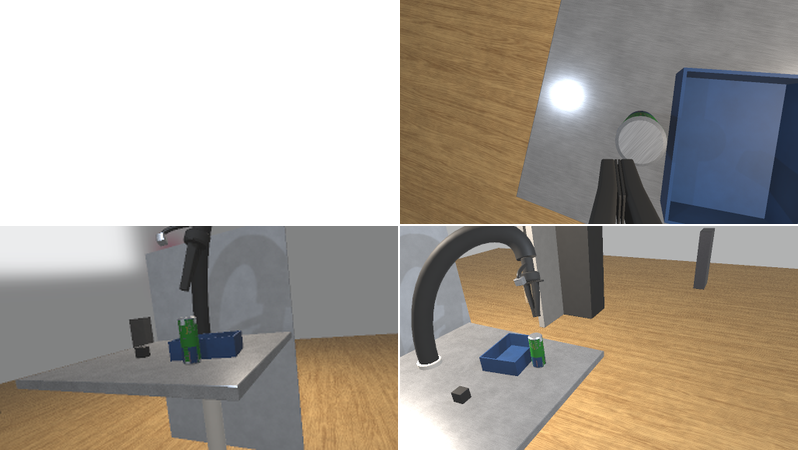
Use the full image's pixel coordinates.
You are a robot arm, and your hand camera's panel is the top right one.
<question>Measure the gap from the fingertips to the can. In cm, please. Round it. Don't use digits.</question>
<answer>eight centimetres</answer>
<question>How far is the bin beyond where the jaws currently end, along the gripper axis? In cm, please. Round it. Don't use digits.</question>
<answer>fifteen centimetres</answer>
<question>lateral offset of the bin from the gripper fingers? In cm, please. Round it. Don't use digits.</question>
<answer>right: nineteen centimetres</answer>
